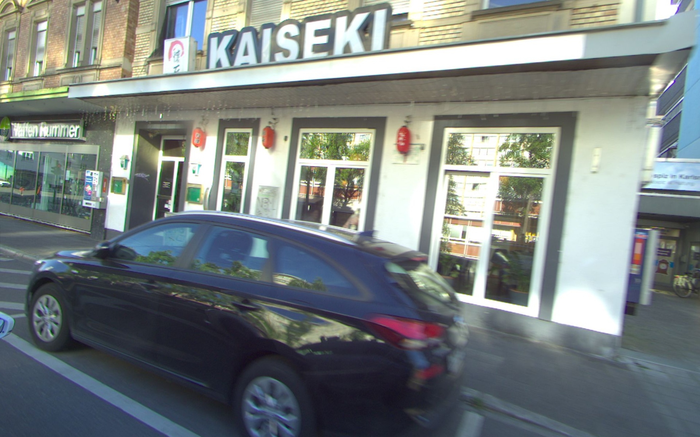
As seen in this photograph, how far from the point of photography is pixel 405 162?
6498 millimetres

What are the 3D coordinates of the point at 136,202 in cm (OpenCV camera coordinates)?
(-608, -71, 1018)

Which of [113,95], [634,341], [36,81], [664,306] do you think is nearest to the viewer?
[634,341]

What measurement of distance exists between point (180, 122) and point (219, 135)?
144 cm

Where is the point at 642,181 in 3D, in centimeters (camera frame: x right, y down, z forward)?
(405, -62, 501)

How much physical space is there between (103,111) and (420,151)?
9.54m

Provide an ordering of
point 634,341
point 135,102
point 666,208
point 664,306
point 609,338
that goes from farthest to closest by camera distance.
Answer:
point 666,208, point 664,306, point 135,102, point 634,341, point 609,338

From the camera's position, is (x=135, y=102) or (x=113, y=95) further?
(x=135, y=102)

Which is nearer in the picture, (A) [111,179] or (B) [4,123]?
(A) [111,179]

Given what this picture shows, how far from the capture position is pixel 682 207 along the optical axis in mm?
14558

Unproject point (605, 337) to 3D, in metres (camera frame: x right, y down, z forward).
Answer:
(3.58, 1.49, 5.07)

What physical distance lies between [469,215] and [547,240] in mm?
5572

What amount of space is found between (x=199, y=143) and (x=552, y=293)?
796 cm

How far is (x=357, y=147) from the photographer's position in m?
11.4

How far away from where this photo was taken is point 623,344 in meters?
5.89

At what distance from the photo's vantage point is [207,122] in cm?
883

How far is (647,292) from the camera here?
5.00 m

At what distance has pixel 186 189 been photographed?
883cm

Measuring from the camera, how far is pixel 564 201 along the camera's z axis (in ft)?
17.4

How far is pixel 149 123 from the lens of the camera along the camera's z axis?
9.77 m

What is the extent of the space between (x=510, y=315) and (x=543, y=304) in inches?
19.3

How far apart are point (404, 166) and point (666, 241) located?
66.9 ft
